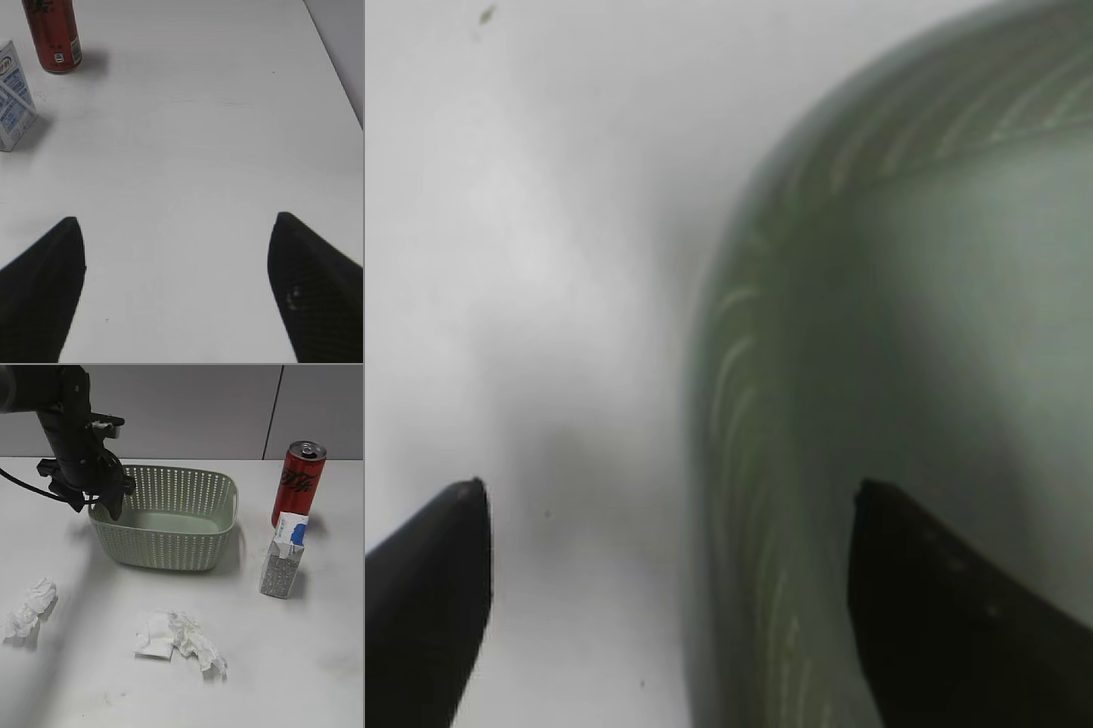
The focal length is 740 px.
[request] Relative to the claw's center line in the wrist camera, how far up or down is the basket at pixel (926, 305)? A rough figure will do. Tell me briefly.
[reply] Looks like 23 mm up.
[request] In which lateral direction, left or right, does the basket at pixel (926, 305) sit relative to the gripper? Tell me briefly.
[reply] Should be right.
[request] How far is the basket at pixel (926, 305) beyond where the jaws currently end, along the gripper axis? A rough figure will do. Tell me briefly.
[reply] Estimated 60 mm.
